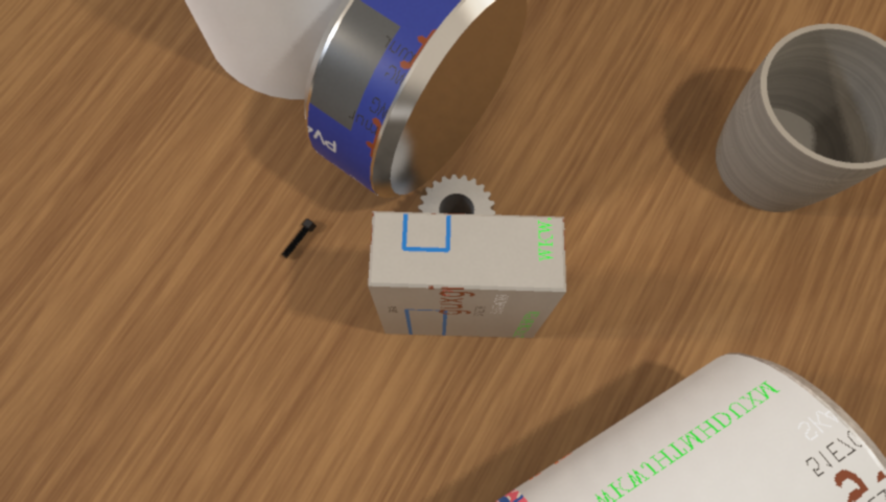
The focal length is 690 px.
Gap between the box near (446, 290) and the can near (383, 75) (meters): 0.019
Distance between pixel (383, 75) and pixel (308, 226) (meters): 0.082
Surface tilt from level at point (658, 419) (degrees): 64
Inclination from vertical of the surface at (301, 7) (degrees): 0
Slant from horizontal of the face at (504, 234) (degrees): 0
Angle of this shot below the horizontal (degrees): 72
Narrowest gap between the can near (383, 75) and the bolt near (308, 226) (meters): 0.026
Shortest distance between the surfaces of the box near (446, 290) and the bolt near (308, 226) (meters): 0.033
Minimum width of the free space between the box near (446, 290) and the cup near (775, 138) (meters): 0.082
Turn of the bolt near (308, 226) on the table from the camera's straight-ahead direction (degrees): 32
